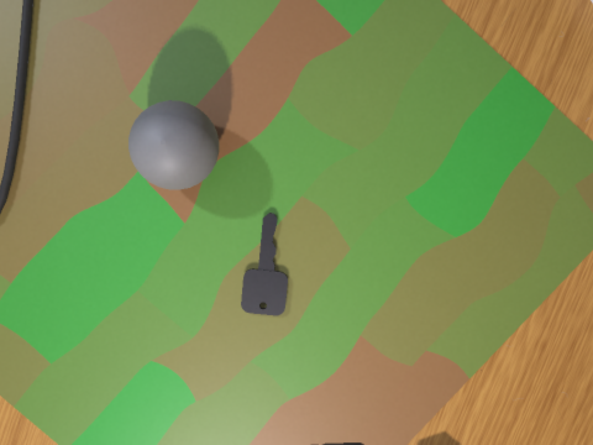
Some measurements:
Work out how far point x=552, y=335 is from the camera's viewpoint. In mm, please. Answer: 272 millimetres
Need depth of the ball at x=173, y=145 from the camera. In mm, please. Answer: 222 millimetres
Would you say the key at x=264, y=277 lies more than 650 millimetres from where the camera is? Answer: nope
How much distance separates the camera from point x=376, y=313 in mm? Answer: 271 millimetres
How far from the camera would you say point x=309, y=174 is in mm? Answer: 265 millimetres
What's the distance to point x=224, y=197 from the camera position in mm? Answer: 266 millimetres
